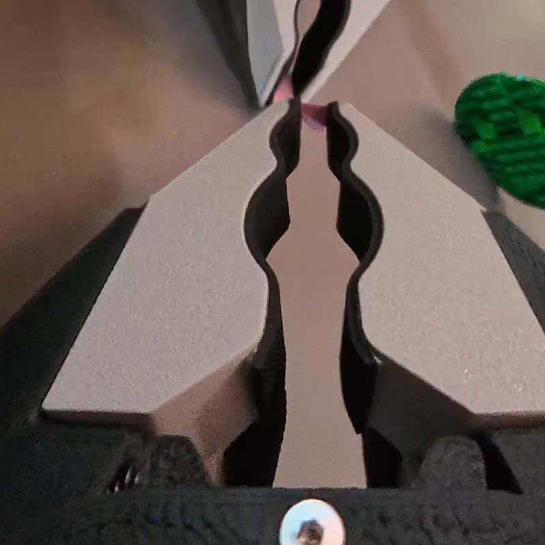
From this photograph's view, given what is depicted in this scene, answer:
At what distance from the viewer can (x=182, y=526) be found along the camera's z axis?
5.8 centimetres

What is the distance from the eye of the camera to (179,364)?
2.97 inches

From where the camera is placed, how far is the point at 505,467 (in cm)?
6.4

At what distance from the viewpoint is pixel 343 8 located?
16.7cm

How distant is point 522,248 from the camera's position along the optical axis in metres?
0.09

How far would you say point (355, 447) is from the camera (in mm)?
212

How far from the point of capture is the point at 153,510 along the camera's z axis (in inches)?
2.33
